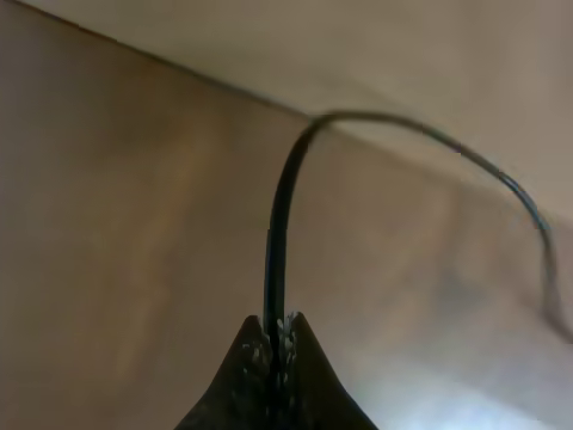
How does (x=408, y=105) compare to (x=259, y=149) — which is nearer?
(x=408, y=105)

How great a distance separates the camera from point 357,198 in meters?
0.325

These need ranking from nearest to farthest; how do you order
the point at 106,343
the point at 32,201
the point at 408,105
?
the point at 408,105, the point at 106,343, the point at 32,201

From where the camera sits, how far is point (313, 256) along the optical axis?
1.052 ft

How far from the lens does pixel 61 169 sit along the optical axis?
348 millimetres

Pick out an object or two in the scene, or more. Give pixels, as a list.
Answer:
- thicker dark wire [282,215]

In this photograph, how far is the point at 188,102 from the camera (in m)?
0.347

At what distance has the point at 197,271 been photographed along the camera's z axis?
1.070 ft

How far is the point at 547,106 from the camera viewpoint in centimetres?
27.4

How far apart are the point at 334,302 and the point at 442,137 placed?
0.510 feet

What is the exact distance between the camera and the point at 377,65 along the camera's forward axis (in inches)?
11.46

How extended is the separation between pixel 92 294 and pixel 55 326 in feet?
0.144

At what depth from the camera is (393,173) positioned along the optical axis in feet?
1.066

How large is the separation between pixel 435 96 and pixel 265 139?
138mm

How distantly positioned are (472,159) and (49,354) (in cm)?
39.0

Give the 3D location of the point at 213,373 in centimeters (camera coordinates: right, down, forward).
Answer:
(-6.0, 12.9, 31.4)

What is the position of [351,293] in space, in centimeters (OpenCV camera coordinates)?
(5.2, 6.3, 31.5)

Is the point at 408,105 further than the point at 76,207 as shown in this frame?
No
